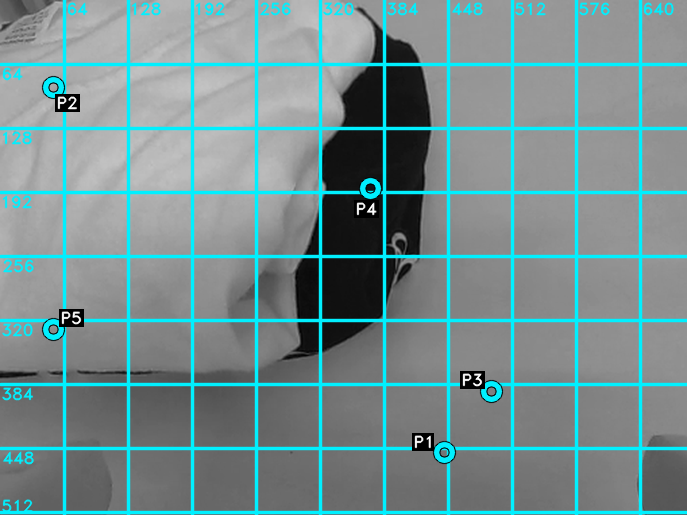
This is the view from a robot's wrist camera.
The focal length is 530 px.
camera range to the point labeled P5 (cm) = 14
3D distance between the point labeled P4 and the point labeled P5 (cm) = 11
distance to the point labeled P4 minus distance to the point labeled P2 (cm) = 3
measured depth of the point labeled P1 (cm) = 16
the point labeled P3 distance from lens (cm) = 17
